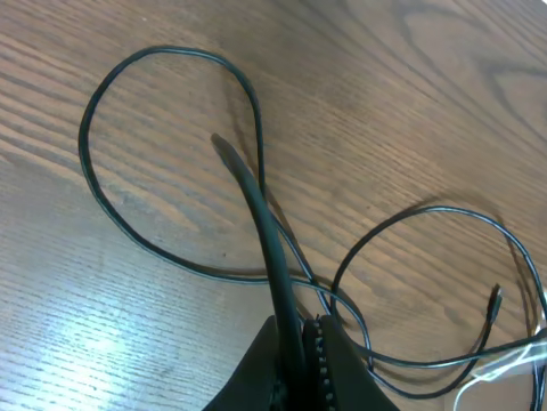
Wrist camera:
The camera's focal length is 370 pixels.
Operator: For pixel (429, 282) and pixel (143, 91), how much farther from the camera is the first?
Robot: 0.053 m
